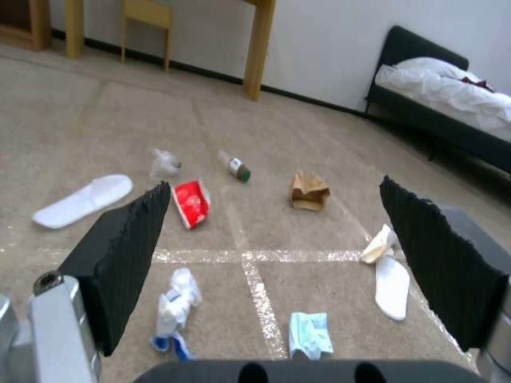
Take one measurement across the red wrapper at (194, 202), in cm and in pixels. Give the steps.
Physical span ≈ 10.0 cm
Endpoints: (178, 209), (209, 196)
Span in the image = √((209 − 178)² + (209 − 196)²) = 34 px
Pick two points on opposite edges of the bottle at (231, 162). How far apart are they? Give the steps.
Physical span ≈ 18.0 cm
Endpoints: (219, 150), (248, 179)
Span in the image = √((248 − 219)² + (179 − 150)²) = 41 px
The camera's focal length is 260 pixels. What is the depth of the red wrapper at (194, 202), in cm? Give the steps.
Depth = focal length × physical span / span in the image = 260 × 10.0 / 34 = 76.5 cm
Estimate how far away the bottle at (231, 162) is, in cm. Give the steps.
Depth = focal length × physical span / span in the image = 260 × 18.0 / 41 = 114.1 cm
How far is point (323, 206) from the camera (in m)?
1.093
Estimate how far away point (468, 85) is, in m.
2.270
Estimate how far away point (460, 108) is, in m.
2.234
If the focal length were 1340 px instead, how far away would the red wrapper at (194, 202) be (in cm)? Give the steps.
Depth = focal length × physical span / span in the image = 1340 × 10.0 / 34 = 394.1 cm
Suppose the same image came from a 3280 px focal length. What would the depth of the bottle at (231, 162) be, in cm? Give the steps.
Depth = focal length × physical span / span in the image = 3280 × 18.0 / 41 = 1440.0 cm
